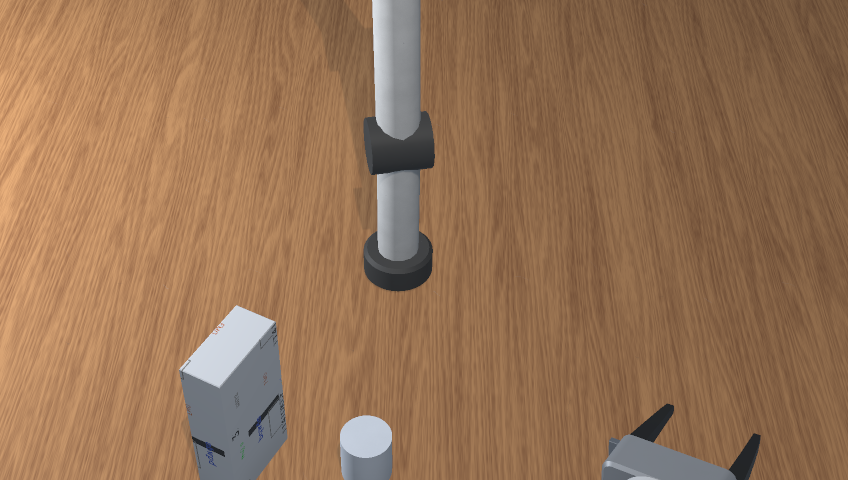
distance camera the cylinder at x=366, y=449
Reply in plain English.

The estimated depth of the cylinder at x=366, y=449 from the camera is 1.10 meters.

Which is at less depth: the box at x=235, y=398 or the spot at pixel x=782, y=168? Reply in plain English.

Between the spot at pixel x=782, y=168 and the box at x=235, y=398, the nearer to the camera turns out to be the box at x=235, y=398.

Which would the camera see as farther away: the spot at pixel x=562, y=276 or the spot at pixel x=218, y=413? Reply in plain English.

In this photo, of the spot at pixel x=562, y=276 and the spot at pixel x=218, y=413, the more distant one is the spot at pixel x=562, y=276.

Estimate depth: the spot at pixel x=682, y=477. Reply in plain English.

The range from the camera to the spot at pixel x=682, y=477 is 0.92 meters.

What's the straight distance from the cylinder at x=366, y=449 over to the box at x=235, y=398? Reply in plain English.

The vector from the cylinder at x=366, y=449 to the box at x=235, y=398 has a length of 0.14 meters.

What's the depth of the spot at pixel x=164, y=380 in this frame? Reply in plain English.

From where the picture was taken, the spot at pixel x=164, y=380 is about 1.22 meters away.

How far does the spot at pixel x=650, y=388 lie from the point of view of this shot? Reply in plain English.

The camera is separated from the spot at pixel x=650, y=388 by 1.23 meters.

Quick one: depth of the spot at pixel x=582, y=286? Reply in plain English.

From the viewpoint of this photo, the spot at pixel x=582, y=286 is 1.33 meters away.

